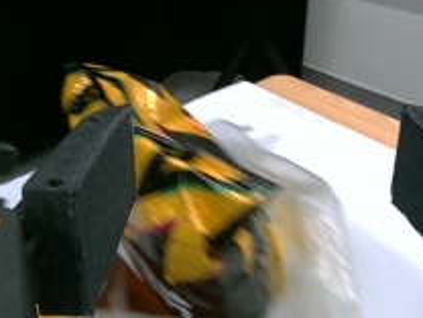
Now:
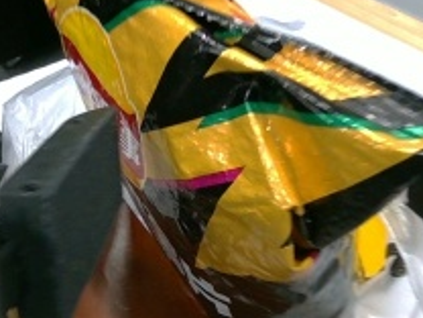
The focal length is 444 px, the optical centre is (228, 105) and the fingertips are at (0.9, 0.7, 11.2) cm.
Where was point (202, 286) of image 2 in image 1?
[172, 298]
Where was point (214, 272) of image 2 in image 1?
[176, 282]
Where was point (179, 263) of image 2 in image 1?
[158, 286]
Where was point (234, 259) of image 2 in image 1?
[183, 267]
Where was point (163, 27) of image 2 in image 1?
[139, 147]
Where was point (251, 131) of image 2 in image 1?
[183, 198]
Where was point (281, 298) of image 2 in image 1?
[216, 294]
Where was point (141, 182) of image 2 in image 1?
[136, 236]
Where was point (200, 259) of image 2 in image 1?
[167, 275]
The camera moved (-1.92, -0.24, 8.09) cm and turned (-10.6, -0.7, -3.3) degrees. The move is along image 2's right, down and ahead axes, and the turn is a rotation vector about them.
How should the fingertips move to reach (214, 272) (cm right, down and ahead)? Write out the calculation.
Match in image 1: (176, 282)
Lens distortion: small
Without the rotation = (176, 282) rotated by (10.6, 0.7, 3.3) degrees = (177, 189)
Shift in y = 189 - 272 = -83 px
Pixels from centre = 189 - 105 = 84 px
Depth = (focal length * move down - pixels from centre * move ahead) / shift = (444 * (-0.24) - 84 * 8.09) / (-83) = (-106.56 - 679.56) / (-83) = -786.12 / (-83) = 9.5 cm
Right of the camera = (x - centre x) * depth / focal length = (214 - 228) * 9.5 / 444 = -0.3 cm
Down from the camera = (y - centre y) * depth / focal length = (272 - 105) * 9.5 / 444 = 3.6 cm
From the fingertips = (right, down, depth) - fingertips = (-0.3, 3.6, 9.5) - (0.9, 0.7, 11.2) = (-1.2, 2.9, -1.7) cm
Is that point where the fingertips would close? no
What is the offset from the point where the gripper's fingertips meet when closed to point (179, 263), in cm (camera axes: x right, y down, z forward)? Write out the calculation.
Match in image 1: (158, 286)
Lens distortion: small
Without the rotation = (158, 286) rotated by (10.6, 0.7, 3.3) degrees = (160, 192)
Shift in y = 192 - 263 = -71 px
Pixels from centre = 192 - 105 = 87 px
Depth = (focal length * move down - pixels from centre * move ahead) / shift = (444 * (-0.24) - 87 * 8.09) / (-71) = (-106.56 - 703.83) / (-71) = -810.39 / (-71) = 11.4 cm
Right of the camera = (x - centre x) * depth / focal length = (179 - 228) * 11.4 / 444 = -1.3 cm
Down from the camera = (y - centre y) * depth / focal length = (263 - 105) * 11.4 / 444 = 4.1 cm
From the fingertips = (right, down, depth) - fingertips = (-1.3, 4.1, 11.4) - (0.9, 0.7, 11.2) = (-2.2, 3.4, 0.2) cm
Is that point where the fingertips would close? no
